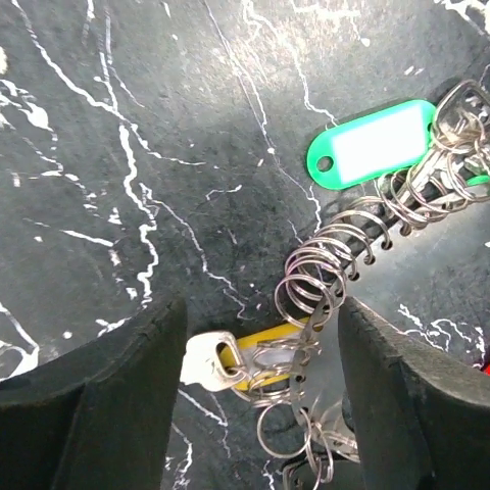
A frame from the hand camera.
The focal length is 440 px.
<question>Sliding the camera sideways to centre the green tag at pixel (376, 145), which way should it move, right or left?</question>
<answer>right</answer>
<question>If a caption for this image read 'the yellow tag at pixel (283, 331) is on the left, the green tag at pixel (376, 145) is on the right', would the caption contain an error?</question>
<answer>no</answer>
